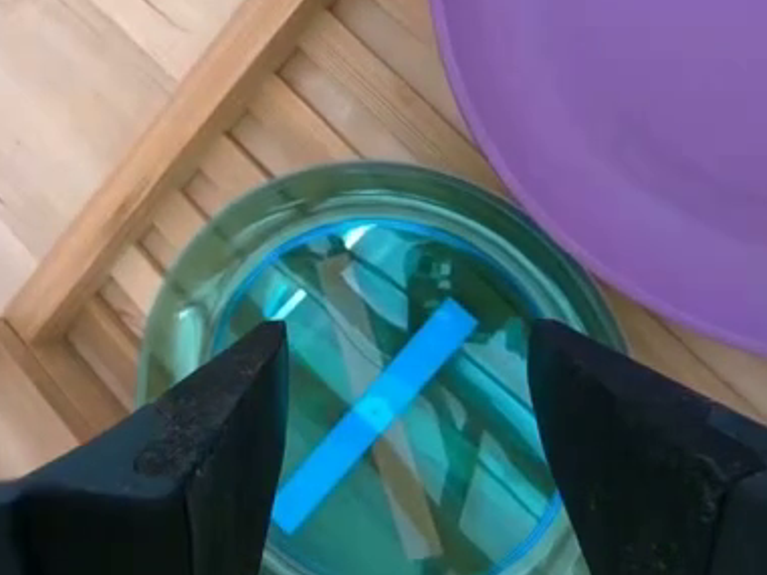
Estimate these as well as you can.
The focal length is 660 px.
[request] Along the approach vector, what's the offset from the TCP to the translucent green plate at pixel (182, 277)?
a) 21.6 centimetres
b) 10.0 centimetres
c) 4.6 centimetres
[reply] b
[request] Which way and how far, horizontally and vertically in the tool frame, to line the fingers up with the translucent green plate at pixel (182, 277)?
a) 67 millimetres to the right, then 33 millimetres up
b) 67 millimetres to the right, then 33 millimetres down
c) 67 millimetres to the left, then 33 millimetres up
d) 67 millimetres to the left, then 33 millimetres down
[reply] d
